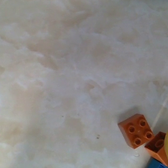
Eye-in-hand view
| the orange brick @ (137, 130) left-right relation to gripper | right |
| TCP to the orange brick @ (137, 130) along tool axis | 0.10 m |
